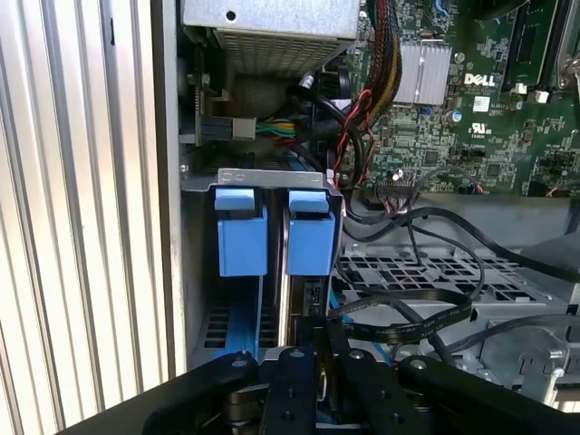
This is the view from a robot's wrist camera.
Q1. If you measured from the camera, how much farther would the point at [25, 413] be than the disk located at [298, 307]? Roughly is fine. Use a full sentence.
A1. The difference in camera distance, the point at [25, 413] minus the disk located at [298, 307], is 16 cm.

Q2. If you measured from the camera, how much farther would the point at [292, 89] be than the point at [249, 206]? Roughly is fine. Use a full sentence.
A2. The difference in camera distance, the point at [292, 89] minus the point at [249, 206], is 8 cm.

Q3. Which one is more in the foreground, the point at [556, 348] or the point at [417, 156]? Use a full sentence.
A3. The nearer to the camera, of the point at [556, 348] and the point at [417, 156], is the point at [556, 348].

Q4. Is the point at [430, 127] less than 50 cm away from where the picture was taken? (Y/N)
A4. Y

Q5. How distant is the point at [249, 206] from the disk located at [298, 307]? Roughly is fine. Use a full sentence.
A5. Going straight from the disk located at [298, 307] to the point at [249, 206] covers 6 cm.

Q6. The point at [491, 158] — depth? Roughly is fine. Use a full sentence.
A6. The point at [491, 158] is at a depth of 31 cm.

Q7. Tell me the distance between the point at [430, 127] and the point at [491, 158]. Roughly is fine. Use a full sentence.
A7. The 3D distance between the point at [430, 127] and the point at [491, 158] comes to 6 cm.

